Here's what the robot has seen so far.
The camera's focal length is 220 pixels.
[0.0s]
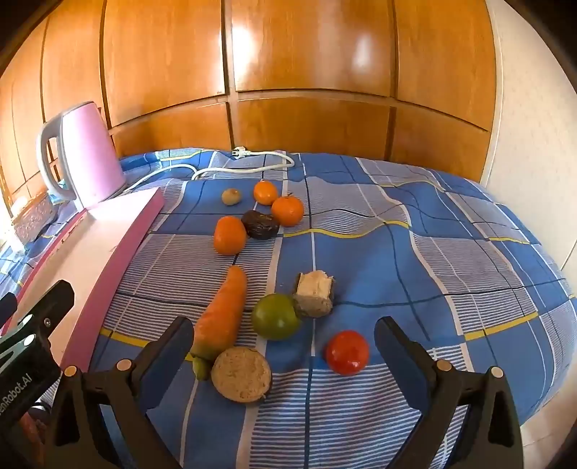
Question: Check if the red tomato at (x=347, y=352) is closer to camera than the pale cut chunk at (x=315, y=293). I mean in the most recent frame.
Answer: yes

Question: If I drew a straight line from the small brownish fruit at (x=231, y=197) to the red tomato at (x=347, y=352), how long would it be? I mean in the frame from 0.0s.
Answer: 26 cm

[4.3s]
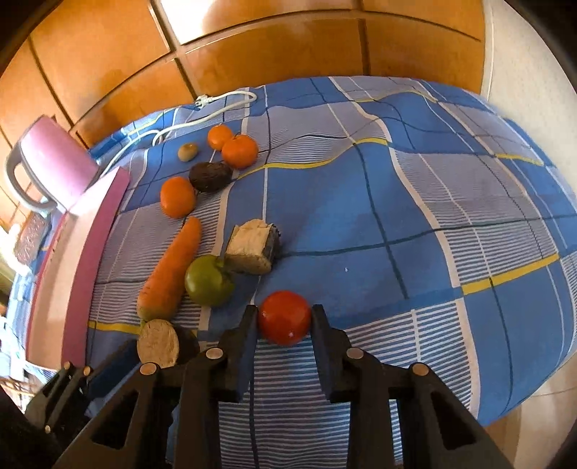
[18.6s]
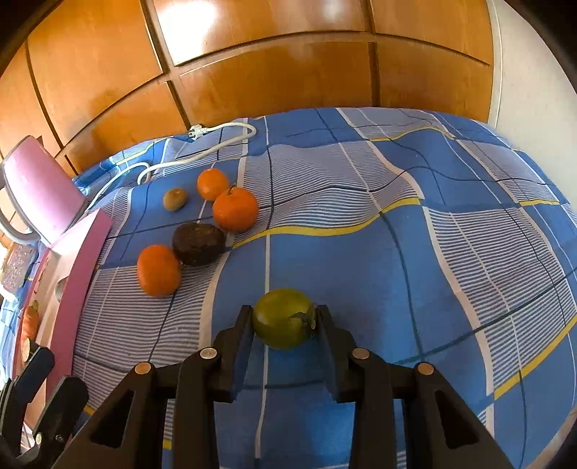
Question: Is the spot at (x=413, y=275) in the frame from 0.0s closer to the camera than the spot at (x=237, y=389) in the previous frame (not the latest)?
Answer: no

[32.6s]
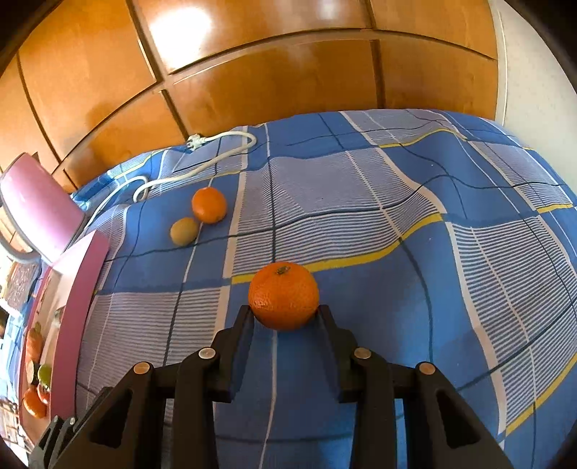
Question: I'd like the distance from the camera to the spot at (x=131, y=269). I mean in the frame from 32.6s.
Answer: 19 cm

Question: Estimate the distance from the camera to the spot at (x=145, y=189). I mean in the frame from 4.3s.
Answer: 25 cm

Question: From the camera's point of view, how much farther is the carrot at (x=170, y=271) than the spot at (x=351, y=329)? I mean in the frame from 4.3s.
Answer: 3 cm

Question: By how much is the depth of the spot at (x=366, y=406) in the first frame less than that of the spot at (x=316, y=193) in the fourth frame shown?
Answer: 9 cm

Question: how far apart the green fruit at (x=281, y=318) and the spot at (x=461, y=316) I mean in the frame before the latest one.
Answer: 11 cm

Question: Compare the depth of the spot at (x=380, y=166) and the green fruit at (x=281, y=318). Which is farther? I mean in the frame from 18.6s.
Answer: the spot at (x=380, y=166)

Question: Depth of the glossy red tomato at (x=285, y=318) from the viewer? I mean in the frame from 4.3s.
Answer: 11 cm

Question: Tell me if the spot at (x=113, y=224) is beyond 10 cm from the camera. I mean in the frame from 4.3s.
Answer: yes

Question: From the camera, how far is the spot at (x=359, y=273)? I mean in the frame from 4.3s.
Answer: 13 cm

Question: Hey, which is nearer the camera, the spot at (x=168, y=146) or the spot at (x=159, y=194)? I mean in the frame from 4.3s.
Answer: the spot at (x=159, y=194)

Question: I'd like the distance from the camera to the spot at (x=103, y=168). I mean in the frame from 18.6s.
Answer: 37 cm

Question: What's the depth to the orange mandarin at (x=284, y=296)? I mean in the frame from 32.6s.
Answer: 11 cm

